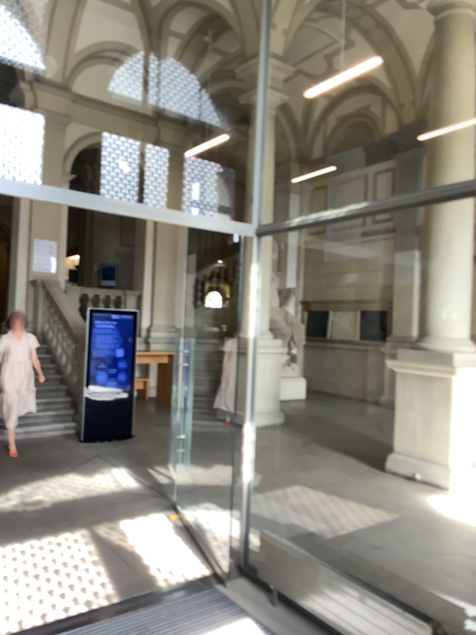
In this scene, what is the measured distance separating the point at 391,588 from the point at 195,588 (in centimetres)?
126

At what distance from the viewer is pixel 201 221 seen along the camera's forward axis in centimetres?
341

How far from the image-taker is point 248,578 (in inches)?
134

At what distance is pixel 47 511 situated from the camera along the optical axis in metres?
4.30

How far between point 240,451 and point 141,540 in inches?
42.1

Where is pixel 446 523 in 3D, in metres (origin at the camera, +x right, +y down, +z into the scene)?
(1.78, 1.81, 4.41)

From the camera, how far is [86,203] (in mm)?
2893

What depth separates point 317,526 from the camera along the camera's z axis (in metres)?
4.29

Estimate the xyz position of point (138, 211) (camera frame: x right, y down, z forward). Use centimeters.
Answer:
(-60, -61, 318)

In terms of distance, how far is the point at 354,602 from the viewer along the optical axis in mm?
2521

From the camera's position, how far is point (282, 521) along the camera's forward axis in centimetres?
439

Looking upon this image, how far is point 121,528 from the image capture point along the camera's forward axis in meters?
4.03

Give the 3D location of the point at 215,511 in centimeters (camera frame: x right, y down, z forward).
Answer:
(-19, 175, 452)

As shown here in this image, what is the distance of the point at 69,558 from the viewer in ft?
11.5
